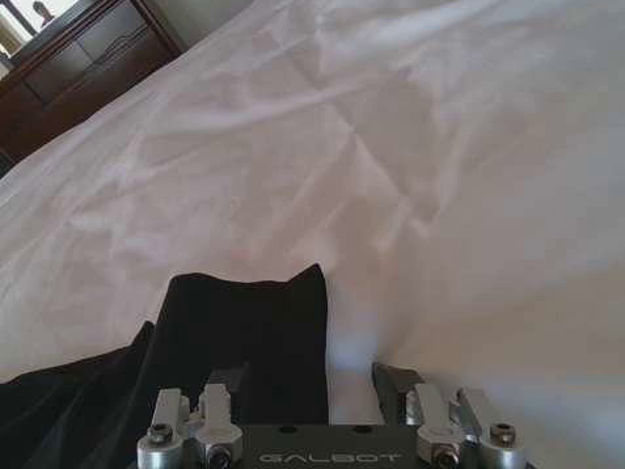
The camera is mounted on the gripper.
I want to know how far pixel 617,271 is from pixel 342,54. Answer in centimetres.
41.4 cm
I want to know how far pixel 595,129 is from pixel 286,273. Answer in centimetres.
17.4 cm
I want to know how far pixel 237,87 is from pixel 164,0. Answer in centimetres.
281.1 cm
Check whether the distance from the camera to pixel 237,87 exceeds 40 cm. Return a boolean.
true
